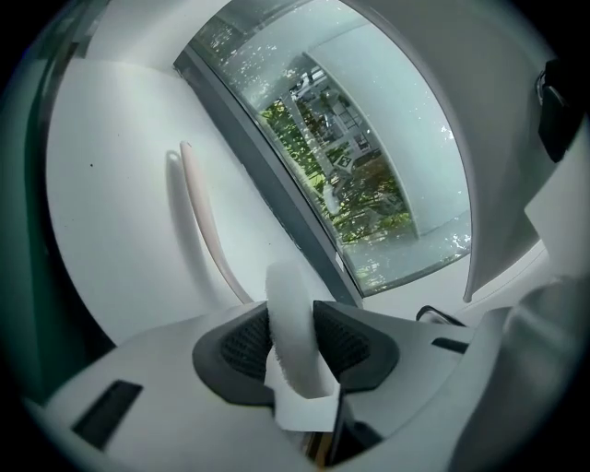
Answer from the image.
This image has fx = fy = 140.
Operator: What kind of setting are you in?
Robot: I'm indoors, in a white-walled space beside a window with greenery showing in the glass.
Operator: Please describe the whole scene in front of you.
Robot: My gripper, with dark pads on its fingers, is at the bottom of a wide, round-edged view, with a whitish object between the fingers. Beyond it is a pale surface with a long, thin, slightly curved pinkish-white object. A glass pane with a dark frame shows green foliage, and there is a dark green area at the left edge.
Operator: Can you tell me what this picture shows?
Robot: It shows a gripper holding a whitish object in front of pale surfaces and a dark-framed glass window.
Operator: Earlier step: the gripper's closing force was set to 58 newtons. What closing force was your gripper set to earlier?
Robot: It was set to 58 newtons.
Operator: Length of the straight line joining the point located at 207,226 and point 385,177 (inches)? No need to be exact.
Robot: 18 inches
